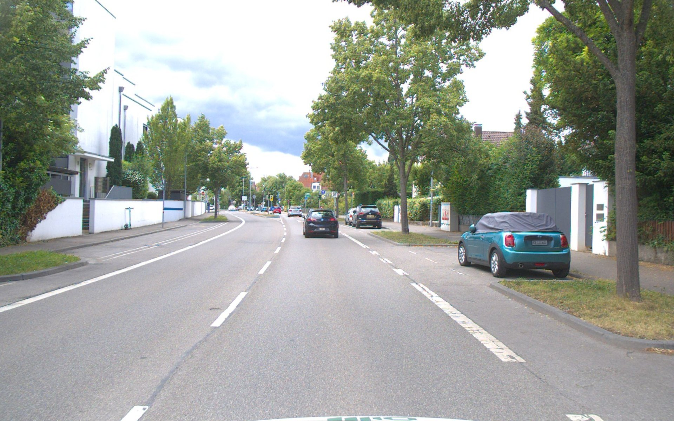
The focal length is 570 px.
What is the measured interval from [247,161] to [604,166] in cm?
4219

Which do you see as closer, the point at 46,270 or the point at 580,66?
the point at 46,270

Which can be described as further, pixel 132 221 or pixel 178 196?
pixel 178 196

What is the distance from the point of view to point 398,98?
1101 inches

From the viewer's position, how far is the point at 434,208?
39.2m

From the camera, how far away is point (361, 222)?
40389mm

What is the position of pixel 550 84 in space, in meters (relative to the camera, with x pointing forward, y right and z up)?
(15.88, 5.82, 3.27)

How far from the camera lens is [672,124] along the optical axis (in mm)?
14039

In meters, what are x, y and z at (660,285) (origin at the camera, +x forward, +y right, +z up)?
(10.78, 6.05, -1.41)

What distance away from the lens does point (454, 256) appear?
17948mm

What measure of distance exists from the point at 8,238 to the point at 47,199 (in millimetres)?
2871

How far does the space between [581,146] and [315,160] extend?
44.8m

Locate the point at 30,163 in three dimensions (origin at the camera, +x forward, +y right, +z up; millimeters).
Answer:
(19001, -10468, 1393)

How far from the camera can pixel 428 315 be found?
8.14 metres

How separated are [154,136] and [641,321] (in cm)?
4810

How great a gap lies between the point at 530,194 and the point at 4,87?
18385 millimetres

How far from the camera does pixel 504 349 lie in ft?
20.4

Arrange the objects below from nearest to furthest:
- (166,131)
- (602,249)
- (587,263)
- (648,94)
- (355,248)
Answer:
(648,94) < (587,263) < (602,249) < (355,248) < (166,131)

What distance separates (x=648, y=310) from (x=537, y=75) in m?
9.83

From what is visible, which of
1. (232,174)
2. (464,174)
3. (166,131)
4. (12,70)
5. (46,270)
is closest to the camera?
(12,70)

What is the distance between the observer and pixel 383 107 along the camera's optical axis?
86.5ft

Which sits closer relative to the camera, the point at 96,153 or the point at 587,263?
the point at 587,263

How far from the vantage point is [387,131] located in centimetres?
2867
